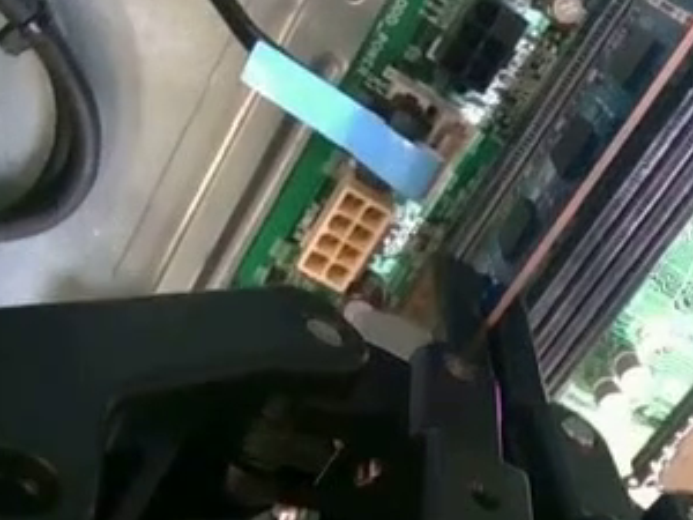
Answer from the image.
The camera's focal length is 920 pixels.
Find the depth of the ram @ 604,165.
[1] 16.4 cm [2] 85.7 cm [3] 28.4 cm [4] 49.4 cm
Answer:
1
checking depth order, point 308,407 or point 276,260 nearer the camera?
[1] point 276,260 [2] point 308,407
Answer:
2
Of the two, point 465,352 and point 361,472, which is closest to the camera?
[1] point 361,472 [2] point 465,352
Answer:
1
